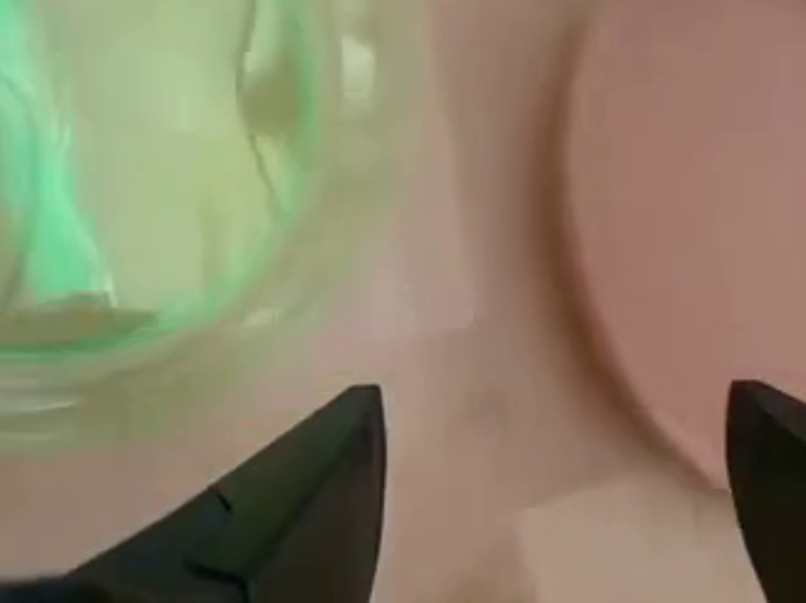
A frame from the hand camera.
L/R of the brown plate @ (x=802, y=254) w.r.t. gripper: right
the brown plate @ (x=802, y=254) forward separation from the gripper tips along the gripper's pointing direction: 14.8 centimeters
